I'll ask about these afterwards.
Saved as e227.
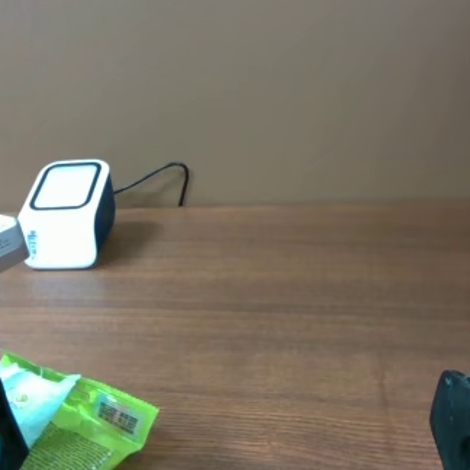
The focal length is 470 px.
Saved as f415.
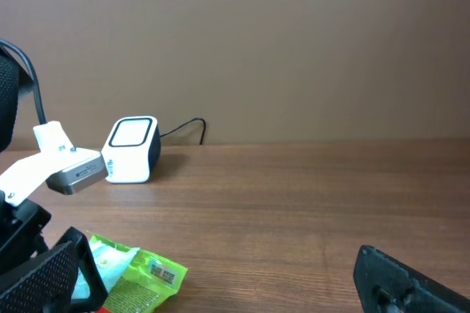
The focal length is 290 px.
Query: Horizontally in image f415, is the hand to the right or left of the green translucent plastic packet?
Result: right
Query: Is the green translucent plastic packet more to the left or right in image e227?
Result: left
